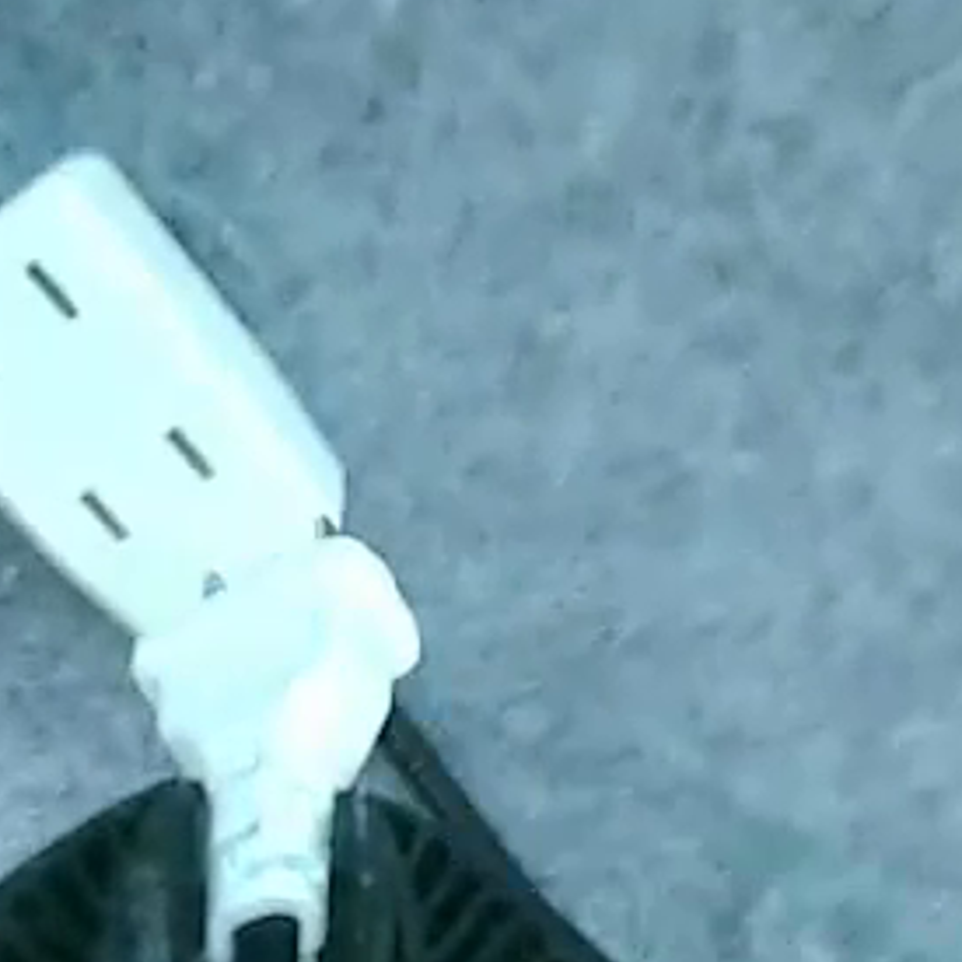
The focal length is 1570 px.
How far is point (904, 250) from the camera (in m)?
0.168
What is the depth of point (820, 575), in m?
0.182
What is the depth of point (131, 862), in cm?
11.6
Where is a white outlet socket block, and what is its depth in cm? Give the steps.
Pixel: (64, 344)
Opposite edges: (2, 503), (228, 316)
Apparent span = √((228 - 2)² + (503 - 316)²) = 293 px
Physical span ≈ 3.1 cm
Depth = focal length · physical span / apparent span = 1570 · 3.1 / 293 = 16.6 cm
